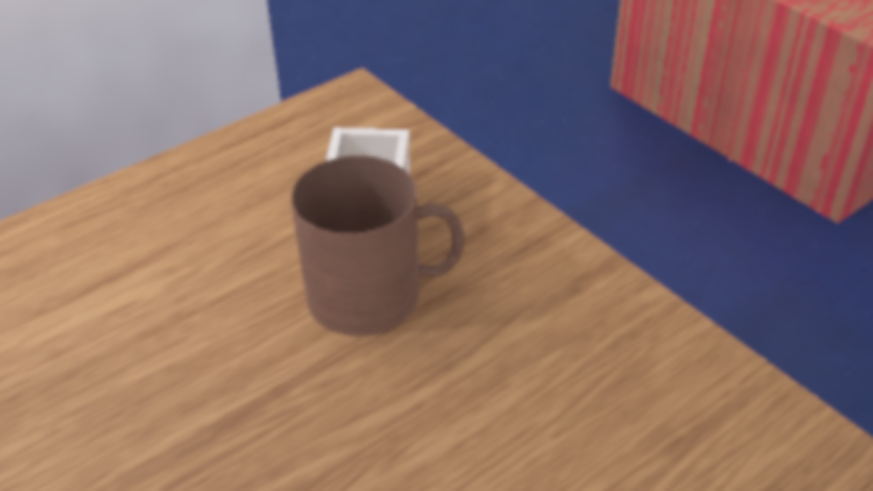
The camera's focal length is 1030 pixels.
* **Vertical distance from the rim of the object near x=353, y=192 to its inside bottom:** 10.7 centimeters
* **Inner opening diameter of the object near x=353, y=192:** 9.2 centimeters
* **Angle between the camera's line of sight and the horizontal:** 42 deg
